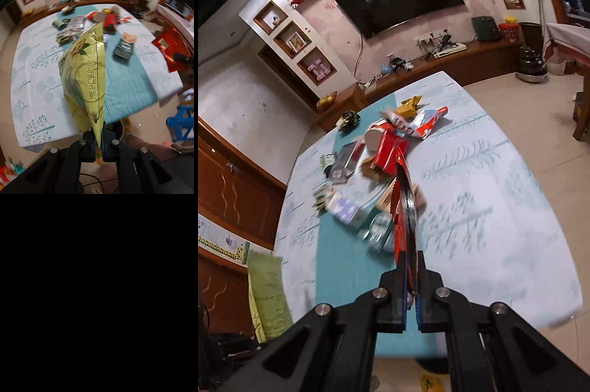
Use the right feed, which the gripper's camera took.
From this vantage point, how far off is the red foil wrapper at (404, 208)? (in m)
Approx. 0.112 m.

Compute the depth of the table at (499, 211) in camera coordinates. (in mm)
Approx. 208 mm.

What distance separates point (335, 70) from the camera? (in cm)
Approx. 154.0 cm.

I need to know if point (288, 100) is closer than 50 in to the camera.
No.

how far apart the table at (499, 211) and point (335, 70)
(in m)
Approx. 2.039 m.

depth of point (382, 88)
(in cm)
Approx. 150.7 cm.

